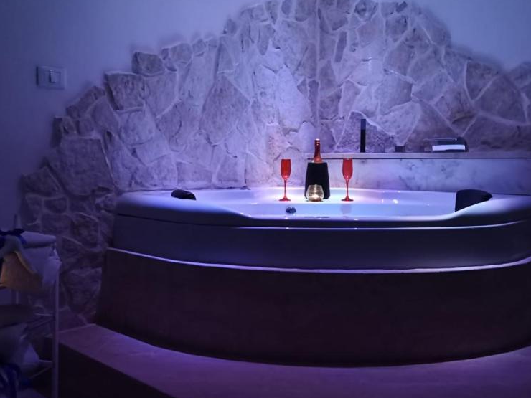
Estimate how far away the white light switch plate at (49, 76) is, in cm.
214.5
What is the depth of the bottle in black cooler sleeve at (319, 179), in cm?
286.3
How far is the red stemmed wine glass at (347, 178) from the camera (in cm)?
286.7
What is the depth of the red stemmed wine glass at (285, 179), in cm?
284.8
